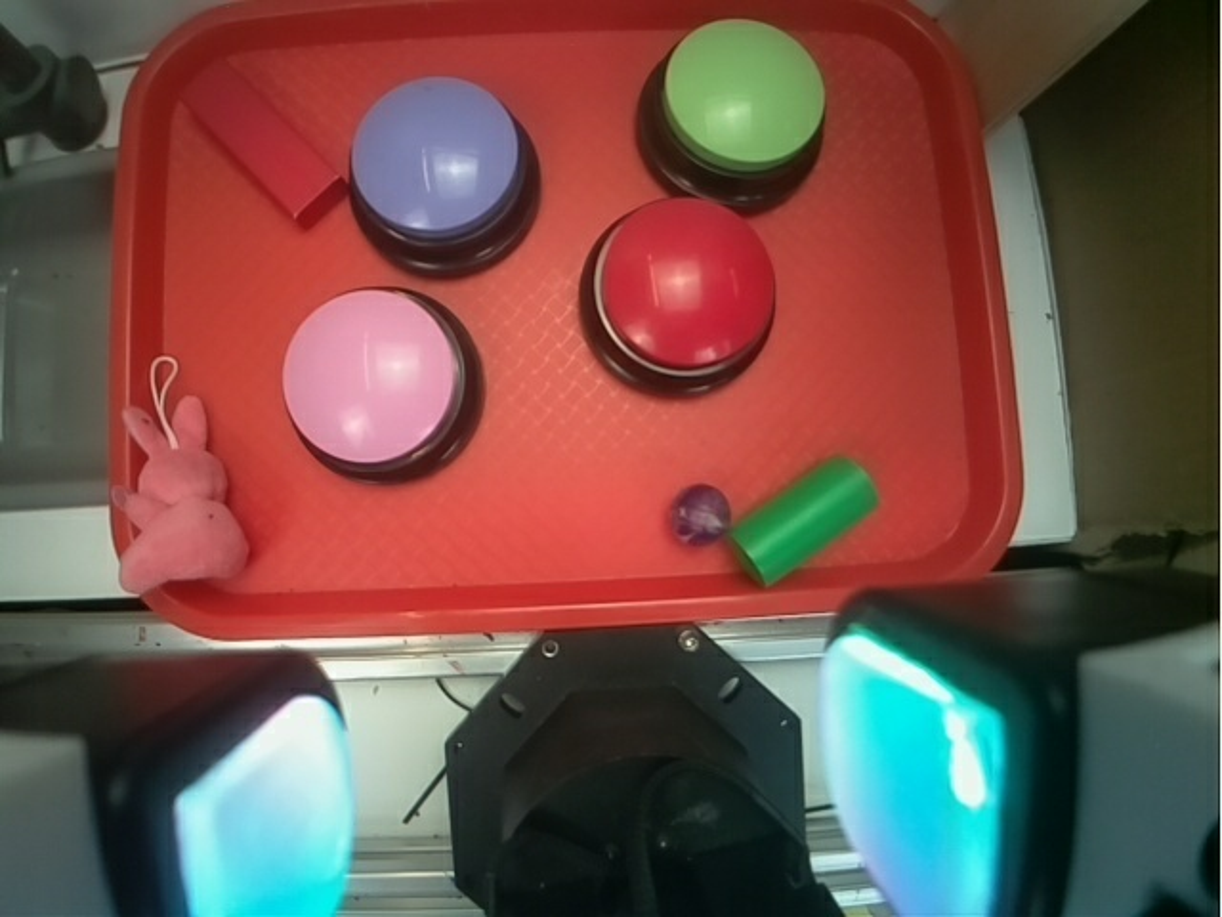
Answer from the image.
- How much jaw opening does the red block seen at (x=266, y=144) require?
(a) 11.1 cm (b) 7.1 cm (c) 4.6 cm (d) 2.9 cm
- (d) 2.9 cm
- How much jaw opening does the pink button seen at (x=375, y=375) require?
(a) 7.0 cm (b) 0.9 cm (c) 3.5 cm (d) 1.8 cm
- (a) 7.0 cm
- How much jaw opening does the tiny glossy purple ball seen at (x=699, y=512) require?
- 2.5 cm
- How much jaw opening does the green cylinder seen at (x=806, y=516) require?
(a) 0.8 cm (b) 5.7 cm (c) 1.5 cm (d) 2.9 cm
- (d) 2.9 cm
- Judging from the image, how far is the red button seen at (x=688, y=285) from the green button seen at (x=745, y=94)?
(a) 9.0 cm (b) 13.6 cm
- (a) 9.0 cm
